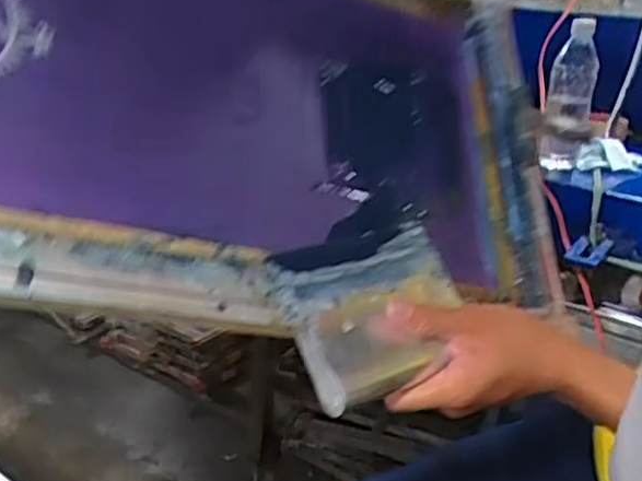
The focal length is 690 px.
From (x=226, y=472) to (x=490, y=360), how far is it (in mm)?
1238

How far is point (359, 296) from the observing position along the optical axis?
448 millimetres

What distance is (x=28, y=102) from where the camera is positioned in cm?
48.6

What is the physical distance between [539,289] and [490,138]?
5.45 inches

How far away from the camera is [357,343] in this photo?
0.432 metres

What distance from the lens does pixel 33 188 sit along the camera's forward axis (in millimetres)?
569

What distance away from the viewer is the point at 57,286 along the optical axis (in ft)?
1.261

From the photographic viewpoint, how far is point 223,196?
60.8 centimetres

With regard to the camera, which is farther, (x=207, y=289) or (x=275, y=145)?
(x=275, y=145)

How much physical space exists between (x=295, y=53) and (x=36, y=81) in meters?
0.193

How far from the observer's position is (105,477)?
4.878ft

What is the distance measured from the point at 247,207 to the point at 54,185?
0.172 m

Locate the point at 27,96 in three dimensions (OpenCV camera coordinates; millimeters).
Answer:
(-211, -104, 480)

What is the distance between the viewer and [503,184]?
22.80 inches

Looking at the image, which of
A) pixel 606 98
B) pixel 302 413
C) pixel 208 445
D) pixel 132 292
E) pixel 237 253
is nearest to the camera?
pixel 132 292

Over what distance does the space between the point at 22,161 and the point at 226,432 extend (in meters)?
1.229

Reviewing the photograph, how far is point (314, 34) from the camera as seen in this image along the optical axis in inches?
21.36

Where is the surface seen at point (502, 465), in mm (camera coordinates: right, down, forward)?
(178, 222, 705)

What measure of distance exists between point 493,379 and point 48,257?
28.1 centimetres

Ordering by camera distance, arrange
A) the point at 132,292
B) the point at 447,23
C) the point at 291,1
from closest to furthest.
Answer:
the point at 132,292, the point at 291,1, the point at 447,23

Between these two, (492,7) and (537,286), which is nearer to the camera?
(537,286)

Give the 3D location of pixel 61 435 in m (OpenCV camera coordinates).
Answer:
(-0.613, 0.462, 1.590)

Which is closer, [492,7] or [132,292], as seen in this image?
[132,292]
